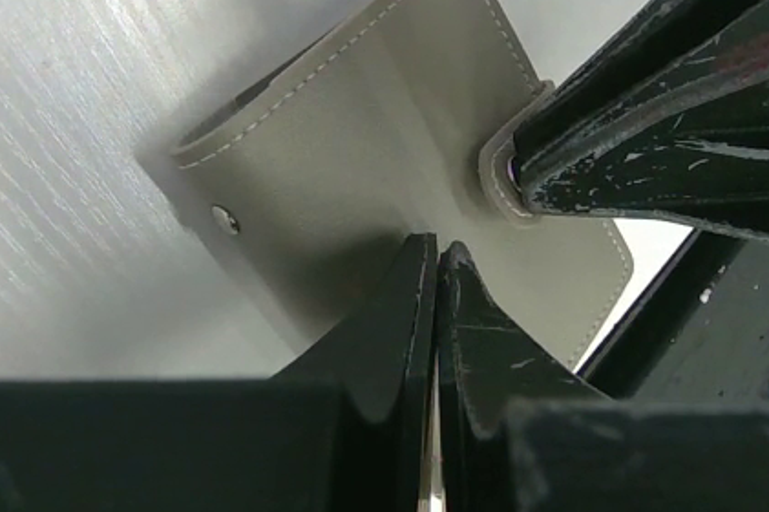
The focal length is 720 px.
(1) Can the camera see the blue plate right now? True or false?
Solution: False.
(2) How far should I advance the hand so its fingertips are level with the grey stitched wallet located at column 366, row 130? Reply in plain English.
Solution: Approximately 1.4 cm.
